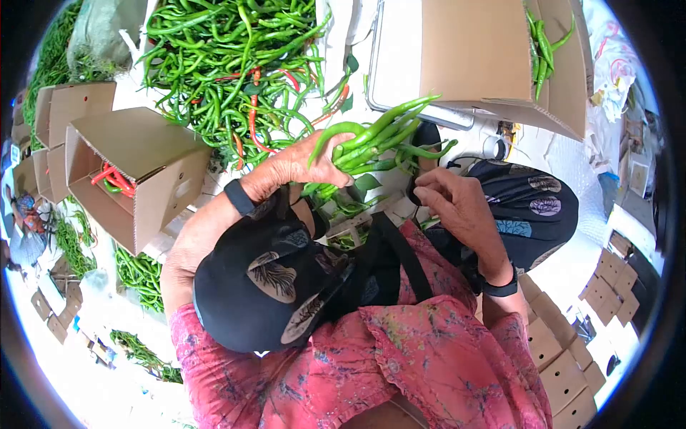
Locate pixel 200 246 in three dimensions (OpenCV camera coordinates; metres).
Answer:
(-0.165, 0.054, 0.230)

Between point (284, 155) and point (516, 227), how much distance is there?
14.10 inches

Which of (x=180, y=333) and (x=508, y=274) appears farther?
(x=508, y=274)

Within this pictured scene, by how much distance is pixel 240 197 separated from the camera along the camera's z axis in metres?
0.259

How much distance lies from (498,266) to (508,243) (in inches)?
3.30

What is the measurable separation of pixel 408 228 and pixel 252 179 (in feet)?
0.974

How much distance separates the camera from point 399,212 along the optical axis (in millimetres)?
655

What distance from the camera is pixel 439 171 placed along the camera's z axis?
0.845 feet

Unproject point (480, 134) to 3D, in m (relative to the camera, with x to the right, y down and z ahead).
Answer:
(0.466, -0.216, 0.568)

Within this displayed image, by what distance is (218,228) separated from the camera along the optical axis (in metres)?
0.241

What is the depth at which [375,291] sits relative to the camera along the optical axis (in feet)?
1.014

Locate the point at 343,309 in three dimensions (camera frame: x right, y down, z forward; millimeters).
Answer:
(12, 154, 291)

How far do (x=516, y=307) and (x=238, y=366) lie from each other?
0.377 m

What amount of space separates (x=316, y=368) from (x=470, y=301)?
301mm

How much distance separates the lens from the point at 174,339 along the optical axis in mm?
167

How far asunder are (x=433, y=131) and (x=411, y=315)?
51.0 centimetres

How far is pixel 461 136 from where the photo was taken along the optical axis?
577 mm

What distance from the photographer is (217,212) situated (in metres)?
0.248

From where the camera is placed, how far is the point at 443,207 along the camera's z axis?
24.7 centimetres
